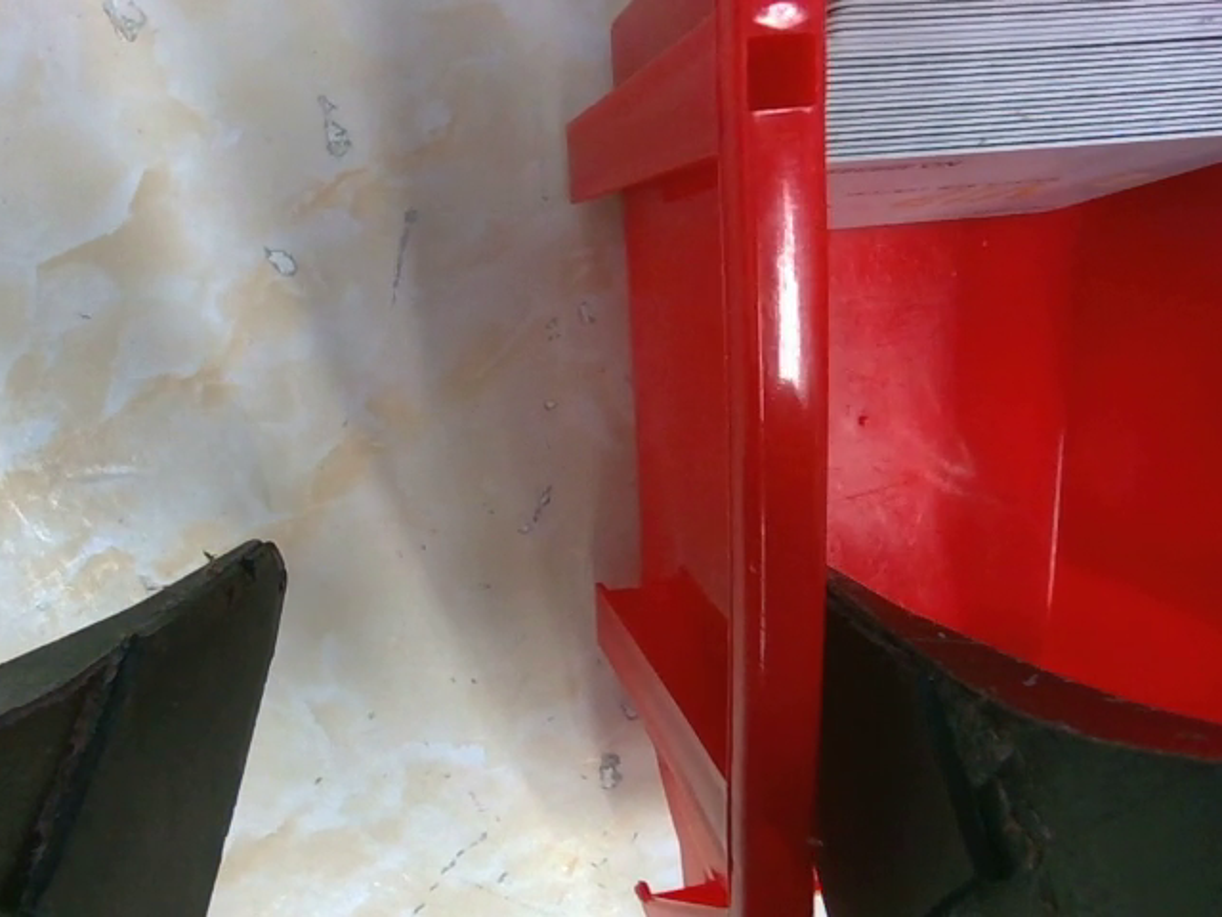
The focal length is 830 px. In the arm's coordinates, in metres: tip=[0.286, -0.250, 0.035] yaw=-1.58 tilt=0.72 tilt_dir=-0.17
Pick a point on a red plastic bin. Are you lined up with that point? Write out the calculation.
Red plastic bin: pixel (976, 409)
Going straight down, the gripper lands at: (502, 536)
Gap right in the picture ≈ 0.105 m
Gap up in the picture ≈ 0.025 m
Picture right, in the arm's axes = (cos(yaw), sin(yaw)) = (cos(-1.58), sin(-1.58)) = (-0.009, -1.000)
Picture up, in the arm's axes = (-sin(yaw), cos(yaw)) = (1.000, -0.009)
Move = gap right × picture right + gap up × picture up = 0.105 × (-0.009, -1.000) + 0.025 × (1.000, -0.009) = (0.024, -0.105) m
Goal = tip + move = (0.286, -0.250) + (0.024, -0.105) = (0.310, -0.355) m
Length of the move = √(0.024² + (-0.105)²) = 0.108 m
Lined up (within 0.02 m)? 0.108 ≥ 0.02, so no
